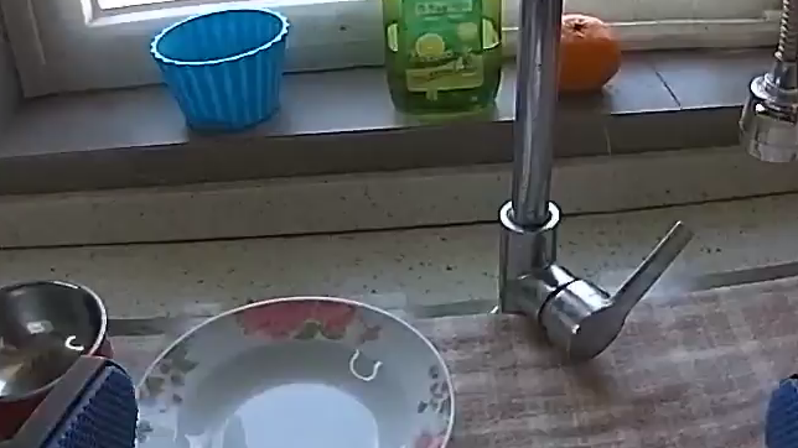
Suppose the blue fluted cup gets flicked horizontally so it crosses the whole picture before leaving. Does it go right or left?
Right
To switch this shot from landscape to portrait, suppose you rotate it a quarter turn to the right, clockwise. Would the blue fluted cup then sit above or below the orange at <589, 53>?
Above
